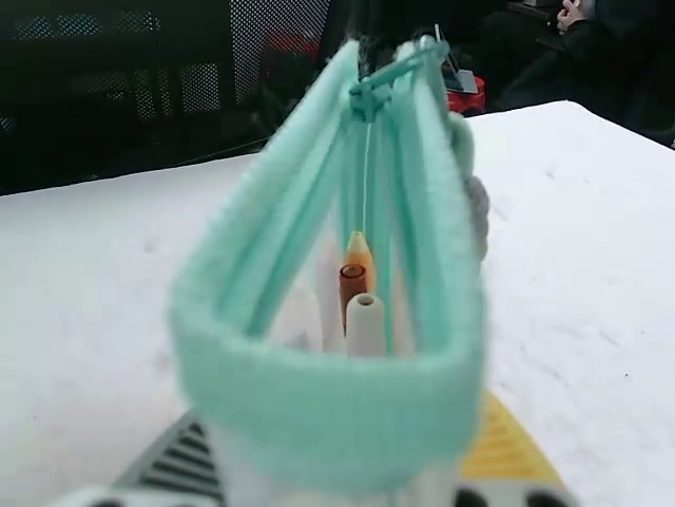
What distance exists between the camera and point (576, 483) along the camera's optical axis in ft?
0.800

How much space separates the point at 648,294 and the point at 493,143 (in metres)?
0.242

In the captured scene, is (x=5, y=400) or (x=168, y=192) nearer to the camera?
(x=5, y=400)

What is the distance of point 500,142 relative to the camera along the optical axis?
53.8 cm

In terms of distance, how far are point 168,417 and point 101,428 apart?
0.033 meters

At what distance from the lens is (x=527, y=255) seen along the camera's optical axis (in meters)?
0.386

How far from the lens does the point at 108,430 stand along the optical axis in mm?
247

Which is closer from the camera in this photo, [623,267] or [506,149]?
[623,267]

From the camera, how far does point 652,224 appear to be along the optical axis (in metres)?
0.429

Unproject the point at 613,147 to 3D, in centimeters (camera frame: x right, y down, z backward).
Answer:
(31.3, -12.0, -54.5)

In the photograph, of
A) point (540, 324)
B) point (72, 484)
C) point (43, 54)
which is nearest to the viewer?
point (72, 484)

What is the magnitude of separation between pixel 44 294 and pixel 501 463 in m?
0.314

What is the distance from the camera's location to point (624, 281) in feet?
1.208

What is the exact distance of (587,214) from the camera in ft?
1.429

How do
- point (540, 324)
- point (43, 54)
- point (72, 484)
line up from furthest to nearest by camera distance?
point (43, 54)
point (540, 324)
point (72, 484)

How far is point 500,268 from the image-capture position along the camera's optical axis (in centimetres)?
37.1

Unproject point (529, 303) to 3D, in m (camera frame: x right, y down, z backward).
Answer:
(0.138, 0.037, -0.344)

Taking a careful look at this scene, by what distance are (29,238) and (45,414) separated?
0.578 ft

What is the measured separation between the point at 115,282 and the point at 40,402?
9.6 cm

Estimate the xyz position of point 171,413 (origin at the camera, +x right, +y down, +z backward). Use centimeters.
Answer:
(-9.0, 8.6, -25.8)

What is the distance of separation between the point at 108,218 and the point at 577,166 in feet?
1.508

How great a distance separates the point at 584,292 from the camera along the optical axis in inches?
14.03

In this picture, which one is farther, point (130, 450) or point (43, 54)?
point (43, 54)
